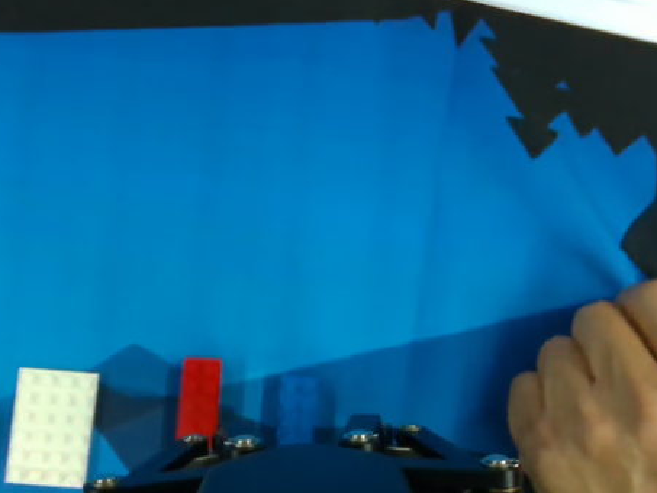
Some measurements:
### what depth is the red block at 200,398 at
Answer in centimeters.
27.5cm

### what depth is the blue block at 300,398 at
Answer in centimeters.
28.8cm

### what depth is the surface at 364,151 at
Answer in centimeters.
30.1cm

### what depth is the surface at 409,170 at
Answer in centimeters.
30.3cm

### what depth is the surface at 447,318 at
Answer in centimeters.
29.9cm

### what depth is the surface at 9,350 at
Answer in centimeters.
27.8cm

